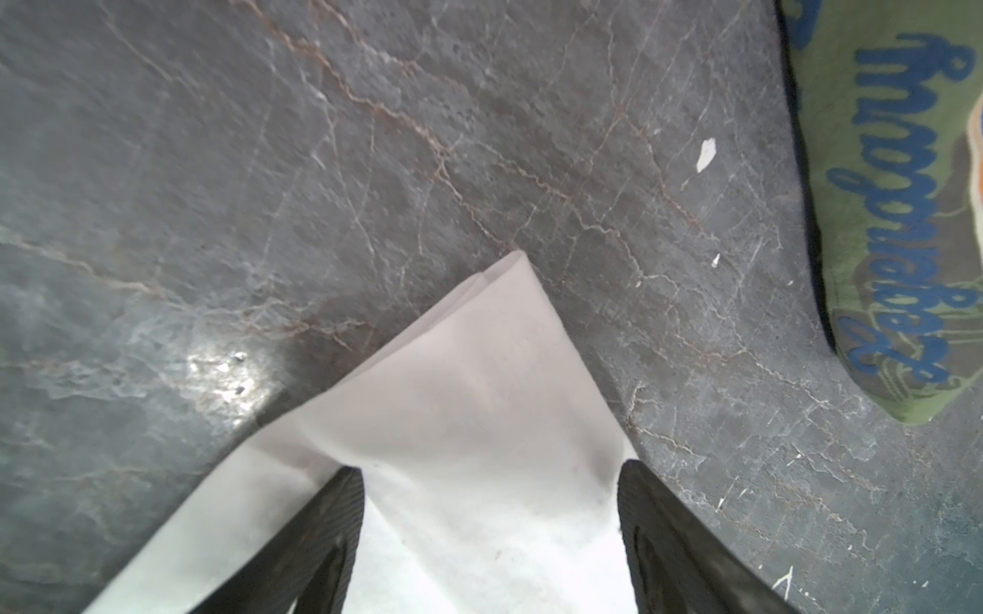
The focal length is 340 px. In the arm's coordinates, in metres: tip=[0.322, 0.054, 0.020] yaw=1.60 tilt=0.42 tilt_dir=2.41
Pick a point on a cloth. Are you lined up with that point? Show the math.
Cloth: at (885, 58)
Where the gripper would land: (478, 473)
Error right in the image ≈ 0.100 m
Error up in the image ≈ 0.107 m
Image right, in the arm's axes = (cos(yaw), sin(yaw)) = (cos(1.60), sin(1.60)) = (-0.029, 1.000)
Image up, in the arm's axes = (-sin(yaw), cos(yaw)) = (-1.000, -0.029)
Move = error right × image right + error up × image up = 0.100 × (-0.029, 1.000) + 0.107 × (-1.000, -0.029) = (-0.110, 0.097) m
New position = tip + move = (0.322, 0.054) + (-0.110, 0.097) = (0.212, 0.151) m
Length of the move = √((-0.110)² + 0.097²) = 0.147 m
Lined up (within 0.02 m)? 0.147 ≥ 0.02, so no
